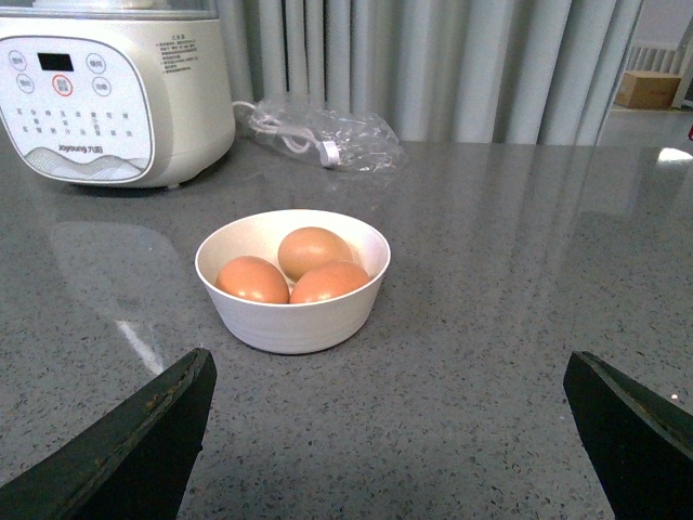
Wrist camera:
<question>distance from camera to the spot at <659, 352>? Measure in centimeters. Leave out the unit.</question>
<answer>26</answer>
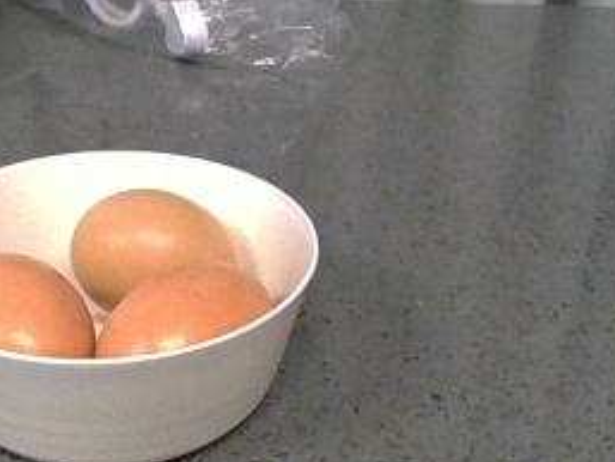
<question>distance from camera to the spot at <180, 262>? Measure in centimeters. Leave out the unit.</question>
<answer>28</answer>
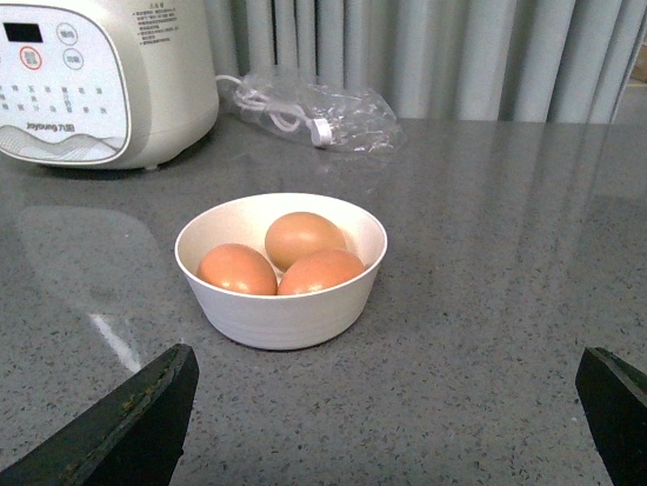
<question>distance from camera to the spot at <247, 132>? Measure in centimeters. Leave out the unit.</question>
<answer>60</answer>
